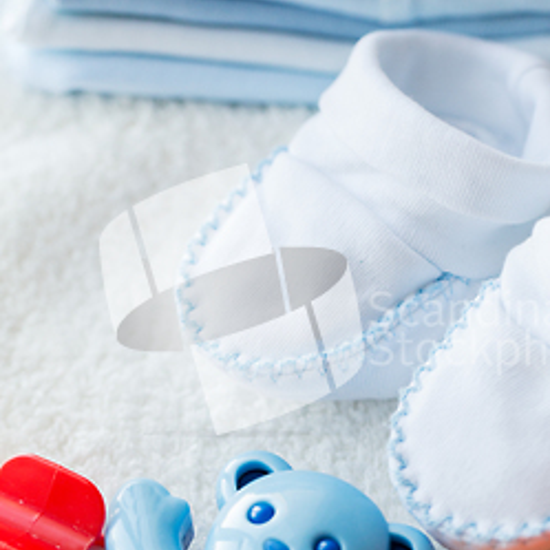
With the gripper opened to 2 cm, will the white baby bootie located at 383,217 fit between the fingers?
No.
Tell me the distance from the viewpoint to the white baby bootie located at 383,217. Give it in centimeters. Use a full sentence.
The camera depth at the white baby bootie located at 383,217 is 31.3 cm.
